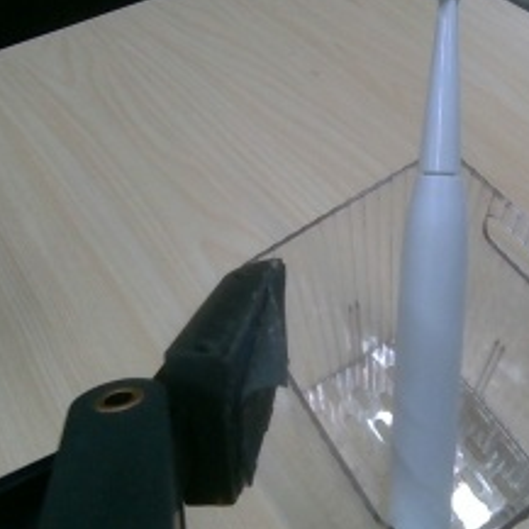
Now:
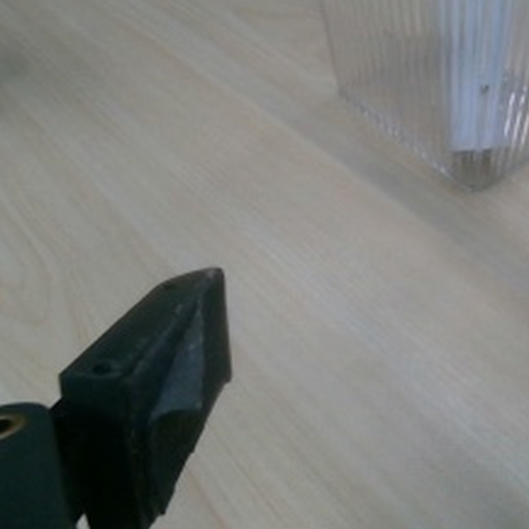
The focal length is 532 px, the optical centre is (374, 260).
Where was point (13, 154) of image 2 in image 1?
out of view
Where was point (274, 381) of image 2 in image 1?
out of view
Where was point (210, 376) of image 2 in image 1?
on the gripper
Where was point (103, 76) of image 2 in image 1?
[54, 327]
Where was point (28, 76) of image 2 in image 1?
out of view
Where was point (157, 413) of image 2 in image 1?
on the gripper
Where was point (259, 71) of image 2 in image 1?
hidden
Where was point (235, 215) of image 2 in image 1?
out of view
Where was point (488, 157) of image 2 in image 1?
out of view
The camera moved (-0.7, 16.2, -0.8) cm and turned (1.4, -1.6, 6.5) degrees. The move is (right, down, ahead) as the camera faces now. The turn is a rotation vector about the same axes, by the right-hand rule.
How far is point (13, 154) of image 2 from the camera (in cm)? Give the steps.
Same point in image 1: out of view, so can't triangulate
Depth ≈ 25.6 cm
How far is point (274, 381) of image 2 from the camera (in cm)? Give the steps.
Same point in image 1: out of view, so can't triangulate
Depth ≈ 17.4 cm
